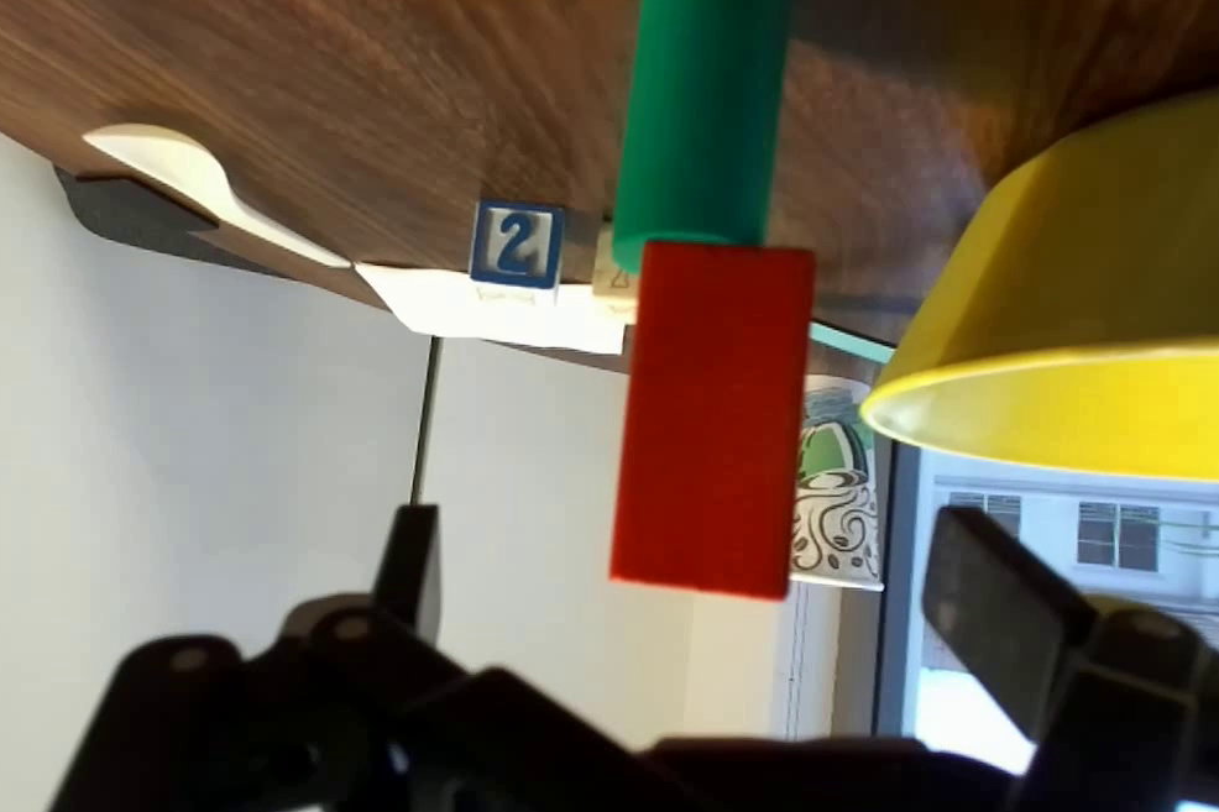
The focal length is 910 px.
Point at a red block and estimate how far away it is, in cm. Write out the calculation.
Pixel: (706, 492)
Edges: (698, 589), (727, 246)
Size in pixels = √((727 − 698)² + (589 − 246)²) = 344 px
True size ≈ 5.9 cm
Distance = focal length × true size / size in pixels = 910 × 5.9 / 344 = 15.6 cm
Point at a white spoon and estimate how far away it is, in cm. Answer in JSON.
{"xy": [145, 146], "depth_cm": 28.3}
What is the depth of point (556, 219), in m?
0.31
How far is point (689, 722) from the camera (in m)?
1.79
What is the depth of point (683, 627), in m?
1.81
